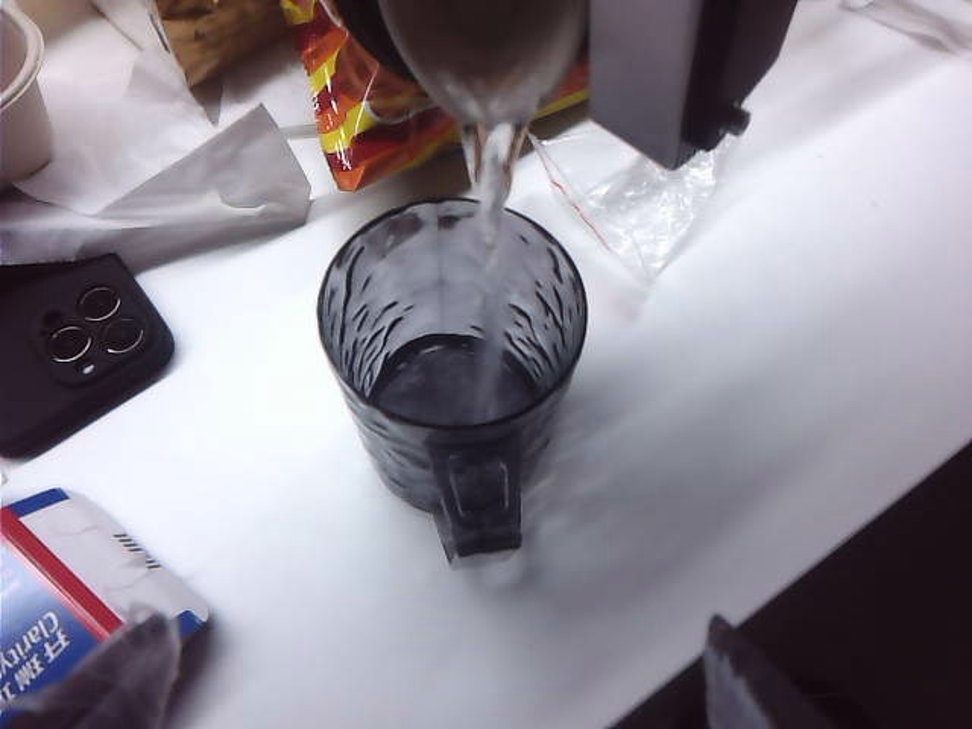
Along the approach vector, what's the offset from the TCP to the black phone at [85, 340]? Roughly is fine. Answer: 18 centimetres
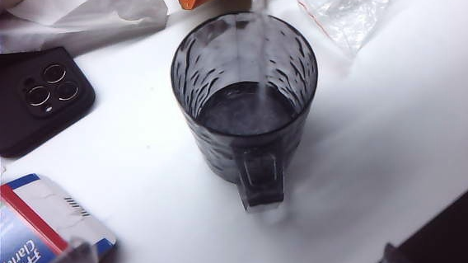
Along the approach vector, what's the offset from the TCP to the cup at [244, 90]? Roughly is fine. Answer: 19 centimetres
